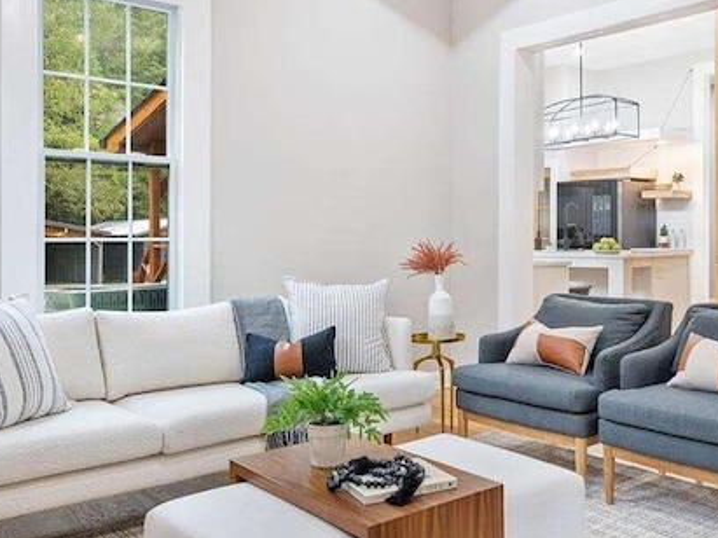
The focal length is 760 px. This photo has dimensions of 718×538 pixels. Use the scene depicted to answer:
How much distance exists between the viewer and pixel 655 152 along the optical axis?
901cm

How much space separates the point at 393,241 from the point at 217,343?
6.48 feet

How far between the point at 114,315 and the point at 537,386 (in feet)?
6.61

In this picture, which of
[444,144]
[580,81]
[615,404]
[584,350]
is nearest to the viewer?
[615,404]

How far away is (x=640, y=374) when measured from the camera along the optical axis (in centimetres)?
334

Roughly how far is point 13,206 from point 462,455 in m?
2.60

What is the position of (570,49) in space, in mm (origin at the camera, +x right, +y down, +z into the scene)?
(2503, -2589, 8935)

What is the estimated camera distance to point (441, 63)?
5754 millimetres

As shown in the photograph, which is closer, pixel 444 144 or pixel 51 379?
pixel 51 379

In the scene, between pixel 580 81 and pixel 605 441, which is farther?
pixel 580 81

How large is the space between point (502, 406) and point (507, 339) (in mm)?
546

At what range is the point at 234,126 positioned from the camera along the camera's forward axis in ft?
15.4

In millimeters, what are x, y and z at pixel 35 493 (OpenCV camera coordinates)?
(-1167, 817, 2829)

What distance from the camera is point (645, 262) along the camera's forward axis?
7.60 meters

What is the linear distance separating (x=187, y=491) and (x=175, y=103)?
2.23 metres

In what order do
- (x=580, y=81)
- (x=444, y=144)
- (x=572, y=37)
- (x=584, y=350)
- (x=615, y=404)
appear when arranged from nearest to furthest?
(x=615, y=404) → (x=584, y=350) → (x=572, y=37) → (x=444, y=144) → (x=580, y=81)

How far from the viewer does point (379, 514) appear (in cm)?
202

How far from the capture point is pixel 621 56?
9.22m

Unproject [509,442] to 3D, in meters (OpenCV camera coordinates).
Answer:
(0.85, 0.98, 4.20)

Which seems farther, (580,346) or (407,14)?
(407,14)

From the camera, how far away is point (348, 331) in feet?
13.3

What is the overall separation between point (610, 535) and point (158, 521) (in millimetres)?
1705

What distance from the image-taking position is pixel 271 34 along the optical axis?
4.86 metres
